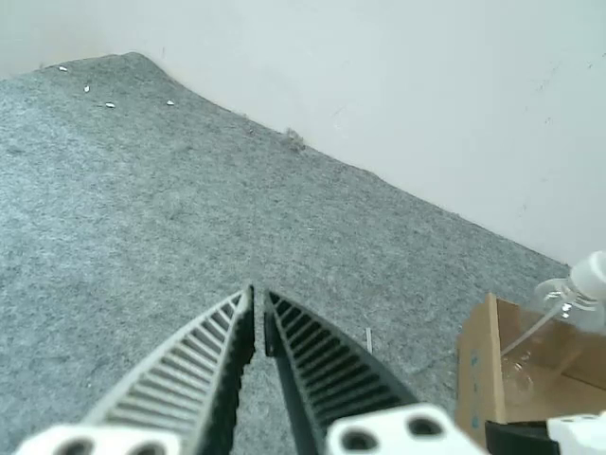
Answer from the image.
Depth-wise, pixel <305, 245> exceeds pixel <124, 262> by 2.5 inches.
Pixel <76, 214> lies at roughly 13.3 inches from the camera.
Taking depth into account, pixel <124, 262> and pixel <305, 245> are 5.8 inches apart.
